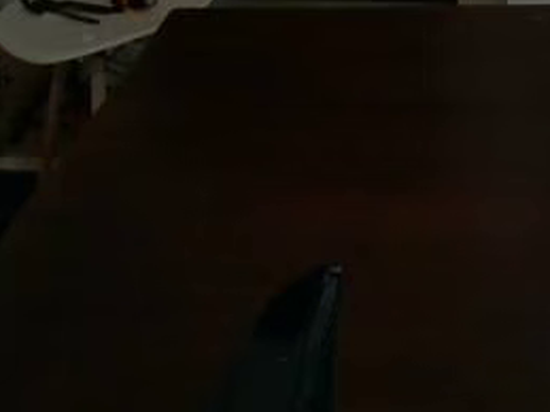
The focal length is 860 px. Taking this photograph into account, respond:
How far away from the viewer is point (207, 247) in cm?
36.8

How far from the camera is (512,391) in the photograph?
0.28 meters

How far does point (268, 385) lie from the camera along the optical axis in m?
0.08

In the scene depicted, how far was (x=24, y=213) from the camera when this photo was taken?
1.338 feet

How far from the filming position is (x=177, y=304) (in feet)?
1.10

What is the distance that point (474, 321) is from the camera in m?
0.31

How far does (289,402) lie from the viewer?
0.08 meters
